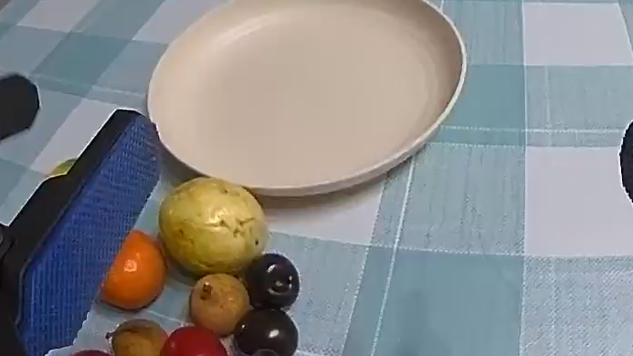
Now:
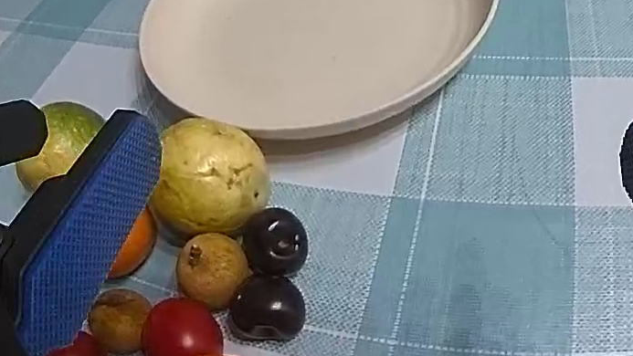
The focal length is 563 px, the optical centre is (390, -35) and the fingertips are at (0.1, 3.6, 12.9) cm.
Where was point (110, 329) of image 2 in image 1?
[131, 353]
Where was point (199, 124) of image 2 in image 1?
[209, 183]
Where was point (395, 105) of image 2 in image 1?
[373, 170]
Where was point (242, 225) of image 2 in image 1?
[245, 266]
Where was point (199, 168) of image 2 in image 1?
[210, 220]
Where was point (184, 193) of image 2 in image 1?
[197, 240]
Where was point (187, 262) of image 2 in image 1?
[199, 297]
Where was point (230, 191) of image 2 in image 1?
[236, 239]
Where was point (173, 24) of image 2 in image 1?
[176, 89]
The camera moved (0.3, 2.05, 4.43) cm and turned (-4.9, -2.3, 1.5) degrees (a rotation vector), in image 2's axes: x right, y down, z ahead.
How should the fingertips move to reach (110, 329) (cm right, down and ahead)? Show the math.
In image 1: (131, 353)
Lens distortion: noticeable, but triangulation still works here
With the camera's turn undone = (131, 353) rotated by (4.9, 2.3, -1.5) degrees = (179, 286)
Parallax in x = 179 - 110 = 69 px
Pixels from centre = 179 - 390 = -211 px
Depth = (focal length * move right - pixels from centre * move ahead) / parallax = (563 * 0.3 - (-211) * 4.43) / 69 = (168.9 - (-934.73)) / 69 = 1103.63 / 69 = 16.0 cm
Right of the camera ≈ -10.7 cm
Down from the camera ≈ 13.9 cm
Offset = (right, down, depth) - fingertips = (-10.7, 13.9, 16.0) - (0.1, 3.6, 12.9) = (-10.8, 10.3, 3.1) cm
Would closing now pinch that exact spot? no
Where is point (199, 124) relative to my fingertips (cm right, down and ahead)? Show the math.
In image 1: (209, 183)
Lens distortion: too large to triangulate
Depth by eye ≈ 21.0 cm
Right of the camera ≈ -7.7 cm
Down from the camera ≈ 6.4 cm
Offset = (right, down, depth) - fingertips = (-7.7, 6.4, 21.0) - (0.1, 3.6, 12.9) = (-7.8, 2.8, 8.1) cm
Would closing now pinch that exact spot? no
